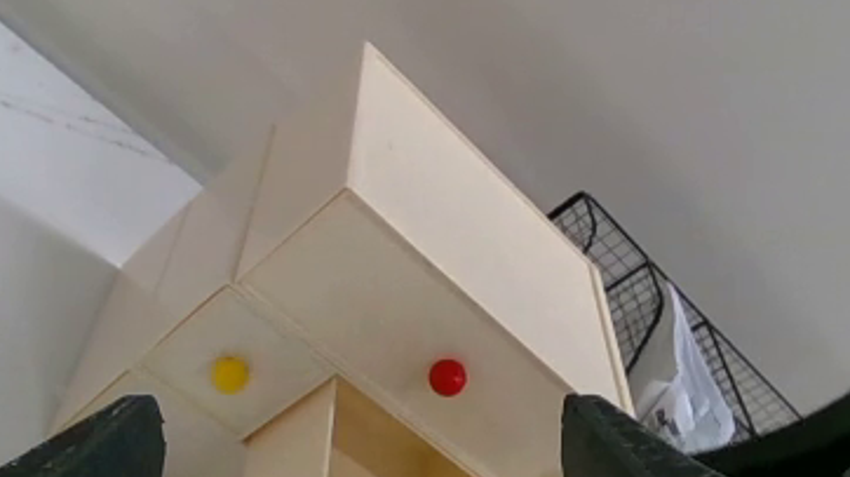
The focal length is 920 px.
[request] How far are the tips of the gripper jaws from the box at (x=433, y=231) (cm)? Use a full sentence.
[reply] The box at (x=433, y=231) is located 31 cm from the end effector's fingertips.
